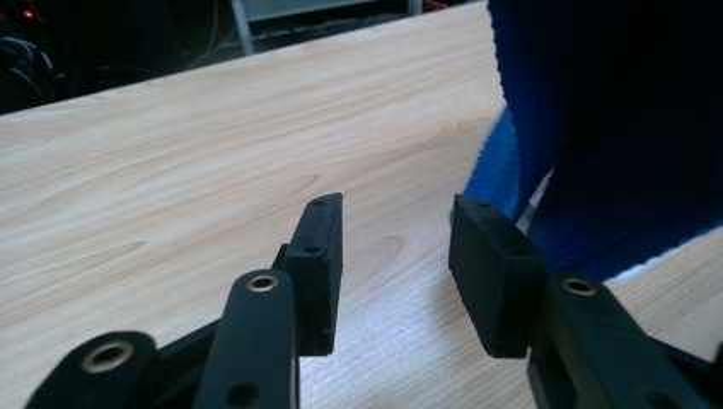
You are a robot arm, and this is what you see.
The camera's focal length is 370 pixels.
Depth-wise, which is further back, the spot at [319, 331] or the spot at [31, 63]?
spot at [31, 63]
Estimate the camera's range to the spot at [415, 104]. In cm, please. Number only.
26.6
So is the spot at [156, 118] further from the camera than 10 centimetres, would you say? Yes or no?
yes
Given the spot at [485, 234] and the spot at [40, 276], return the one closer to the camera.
spot at [485, 234]
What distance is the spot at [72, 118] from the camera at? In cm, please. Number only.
26.4
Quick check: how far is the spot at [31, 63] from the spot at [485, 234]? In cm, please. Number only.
164.1
